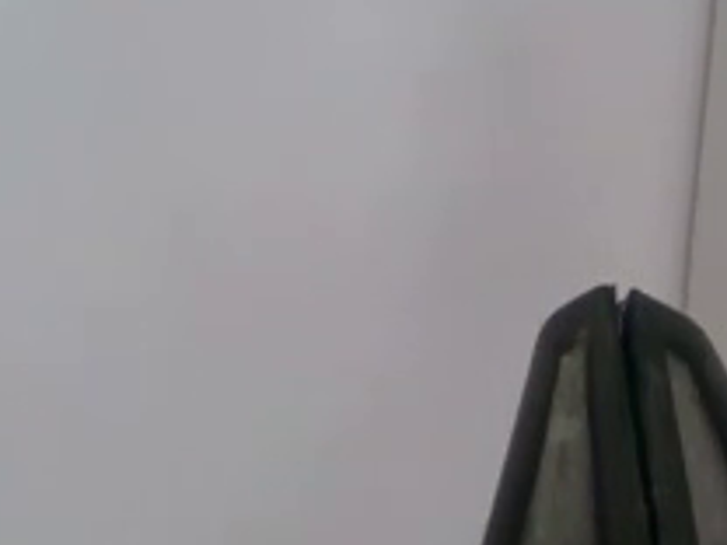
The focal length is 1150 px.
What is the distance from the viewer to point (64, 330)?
1.942ft

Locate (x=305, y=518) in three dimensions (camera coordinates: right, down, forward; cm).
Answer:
(-3.2, 14.1, 65.5)

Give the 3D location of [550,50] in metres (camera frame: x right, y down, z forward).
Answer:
(0.086, -0.101, 0.523)

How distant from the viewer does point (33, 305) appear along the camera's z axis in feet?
1.920

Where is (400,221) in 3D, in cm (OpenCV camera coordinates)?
(1.9, -2.4, 56.4)

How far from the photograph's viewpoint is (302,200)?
0.559 m

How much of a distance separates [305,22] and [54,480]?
0.289 meters

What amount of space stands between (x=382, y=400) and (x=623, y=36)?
8.94 inches

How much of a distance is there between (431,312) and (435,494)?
0.122 metres

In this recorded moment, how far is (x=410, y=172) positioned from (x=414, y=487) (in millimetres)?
193

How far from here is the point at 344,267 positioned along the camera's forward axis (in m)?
0.575

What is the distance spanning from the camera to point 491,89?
1.746ft

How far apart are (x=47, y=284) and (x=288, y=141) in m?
0.140

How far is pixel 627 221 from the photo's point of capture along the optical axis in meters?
0.562

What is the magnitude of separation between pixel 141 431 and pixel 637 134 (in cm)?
30.1

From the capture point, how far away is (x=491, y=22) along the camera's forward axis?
20.40 inches

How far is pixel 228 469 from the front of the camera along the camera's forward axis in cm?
63.7

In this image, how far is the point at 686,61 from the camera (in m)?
0.523
